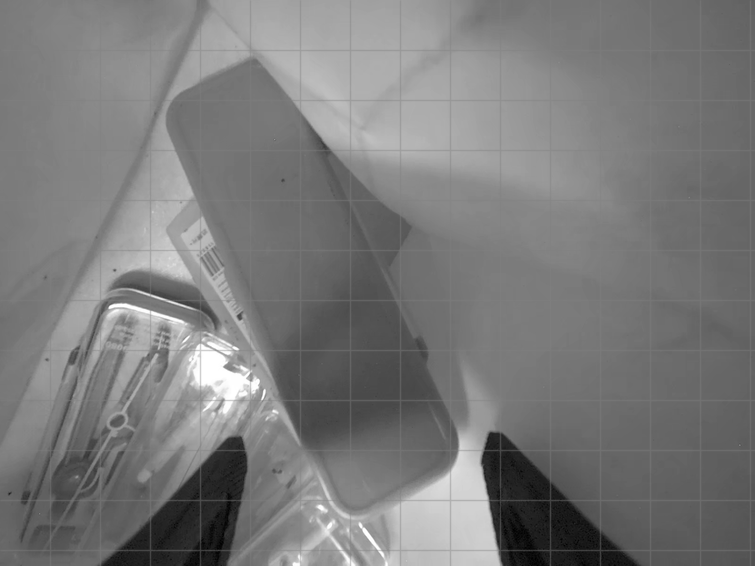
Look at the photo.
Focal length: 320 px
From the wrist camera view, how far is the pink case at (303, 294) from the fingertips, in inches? 2.0 inches.
